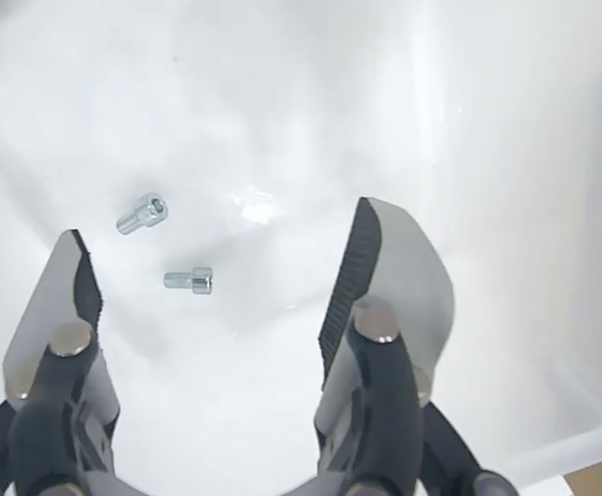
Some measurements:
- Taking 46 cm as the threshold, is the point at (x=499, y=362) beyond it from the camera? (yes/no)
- No.
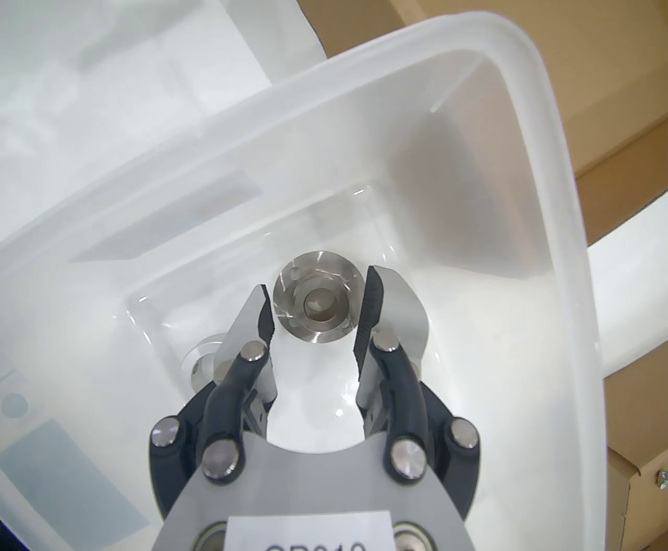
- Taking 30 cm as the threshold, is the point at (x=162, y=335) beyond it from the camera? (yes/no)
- No.
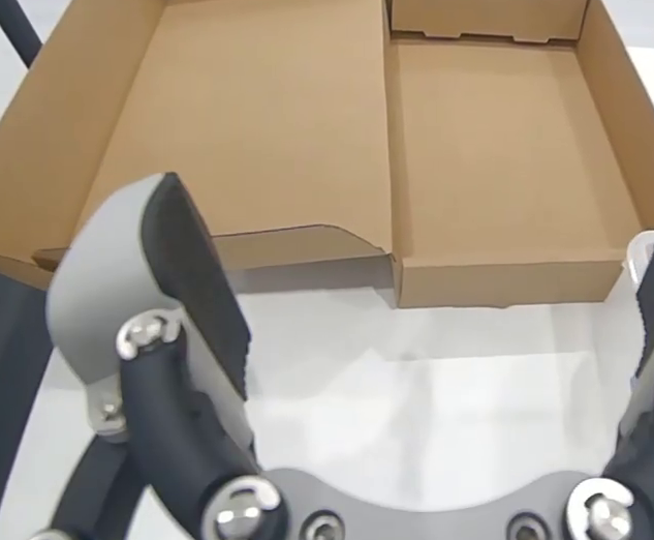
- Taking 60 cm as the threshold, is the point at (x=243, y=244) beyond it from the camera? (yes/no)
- No.
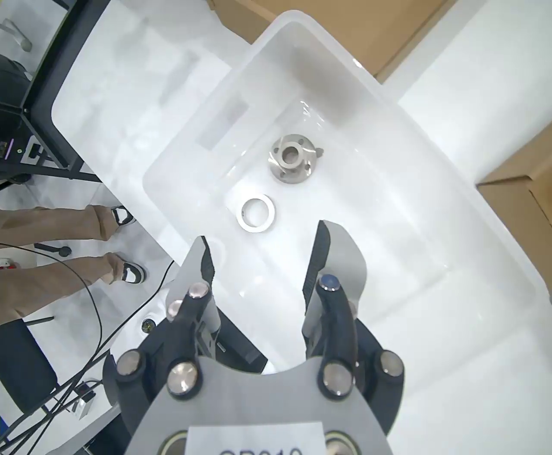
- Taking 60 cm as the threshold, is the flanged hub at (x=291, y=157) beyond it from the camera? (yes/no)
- No.
